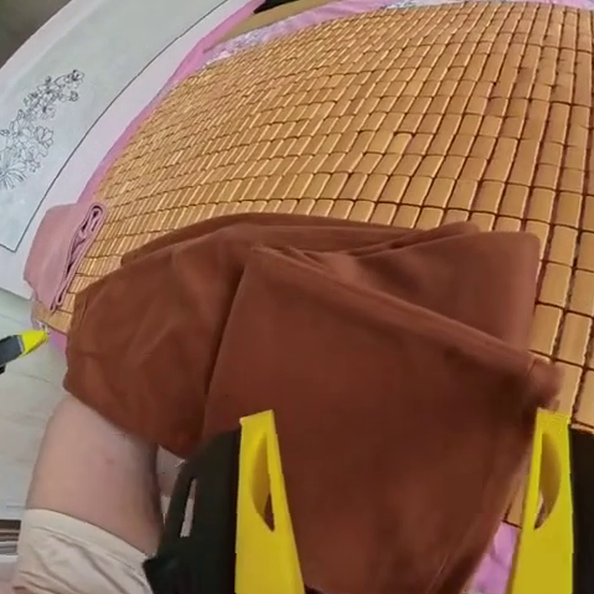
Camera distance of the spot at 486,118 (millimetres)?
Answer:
About 376 millimetres.
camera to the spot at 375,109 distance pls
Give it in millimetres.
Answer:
About 477 millimetres.
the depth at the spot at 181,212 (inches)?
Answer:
About 23.5 inches.
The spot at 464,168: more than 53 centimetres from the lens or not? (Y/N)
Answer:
N.
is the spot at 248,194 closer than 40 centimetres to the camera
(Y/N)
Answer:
N.
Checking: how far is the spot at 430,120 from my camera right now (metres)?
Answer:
About 0.414 metres.
